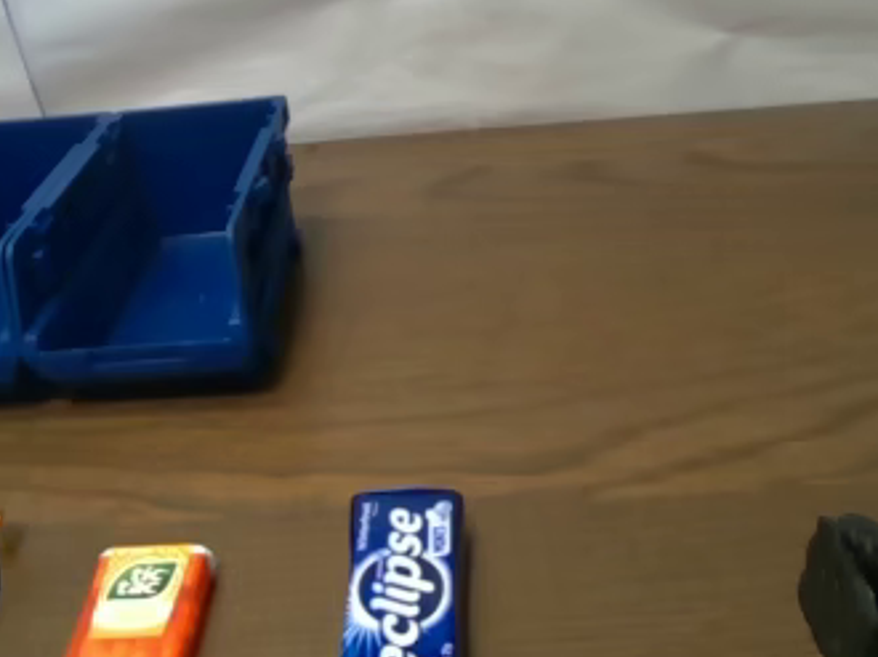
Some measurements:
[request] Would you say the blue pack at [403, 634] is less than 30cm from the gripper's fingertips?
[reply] Yes.
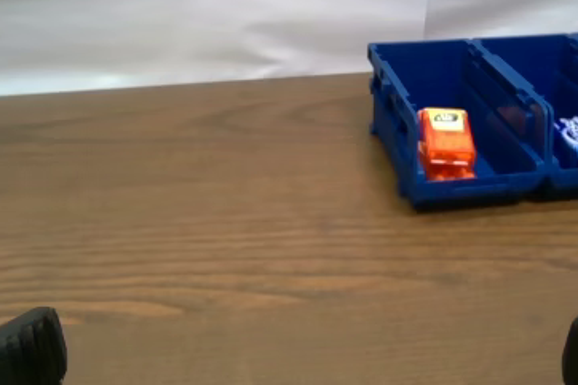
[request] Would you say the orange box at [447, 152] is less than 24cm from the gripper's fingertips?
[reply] No.
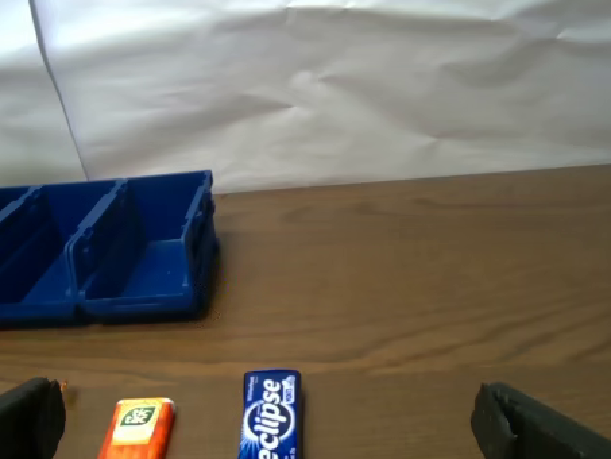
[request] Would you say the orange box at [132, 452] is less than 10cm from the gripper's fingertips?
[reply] No.
